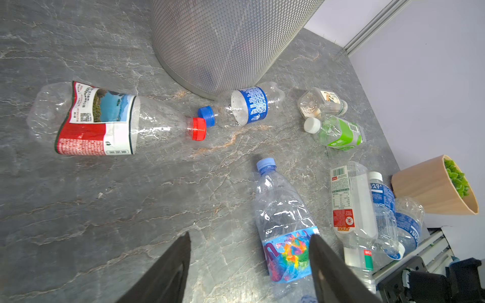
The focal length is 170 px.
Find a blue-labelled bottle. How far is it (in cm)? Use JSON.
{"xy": [238, 107], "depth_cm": 27.1}
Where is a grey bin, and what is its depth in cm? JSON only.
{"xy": [219, 42], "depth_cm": 21.7}
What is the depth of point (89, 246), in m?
0.178
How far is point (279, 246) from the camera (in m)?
0.222
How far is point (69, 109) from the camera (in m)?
0.184
